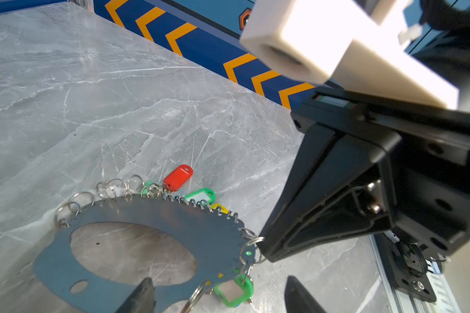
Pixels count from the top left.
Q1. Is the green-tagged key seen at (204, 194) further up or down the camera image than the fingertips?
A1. Up

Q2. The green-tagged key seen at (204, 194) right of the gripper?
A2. Nope

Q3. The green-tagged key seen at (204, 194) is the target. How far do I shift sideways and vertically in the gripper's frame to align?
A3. Left 0.018 m, then down 0.055 m

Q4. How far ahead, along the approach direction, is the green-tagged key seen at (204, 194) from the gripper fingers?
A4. 0.163 m

